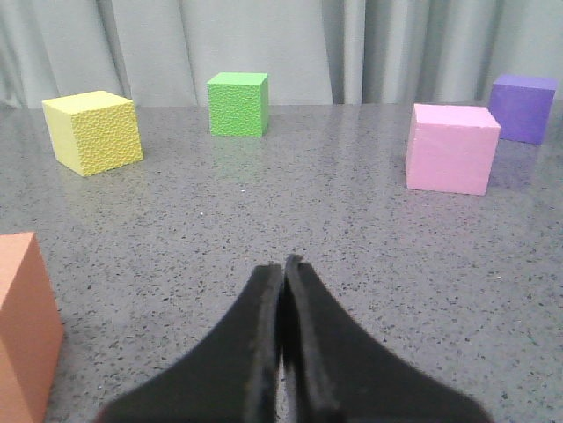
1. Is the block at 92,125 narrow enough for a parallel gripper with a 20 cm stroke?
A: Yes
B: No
A
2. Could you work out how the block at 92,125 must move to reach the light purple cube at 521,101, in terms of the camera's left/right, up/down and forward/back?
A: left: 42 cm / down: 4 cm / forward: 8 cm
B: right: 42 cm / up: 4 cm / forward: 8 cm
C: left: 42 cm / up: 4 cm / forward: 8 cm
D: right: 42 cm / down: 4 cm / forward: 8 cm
B
